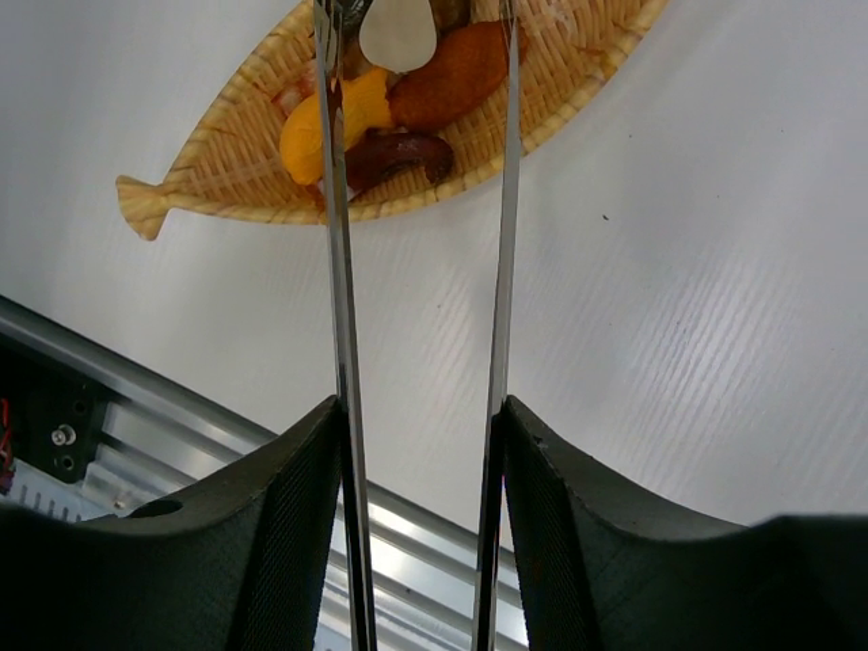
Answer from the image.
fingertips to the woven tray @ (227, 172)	16.8 cm
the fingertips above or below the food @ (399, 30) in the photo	Below
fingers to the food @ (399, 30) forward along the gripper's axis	14.9 cm
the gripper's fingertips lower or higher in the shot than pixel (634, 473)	Higher
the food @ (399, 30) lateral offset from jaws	Left by 1.0 cm
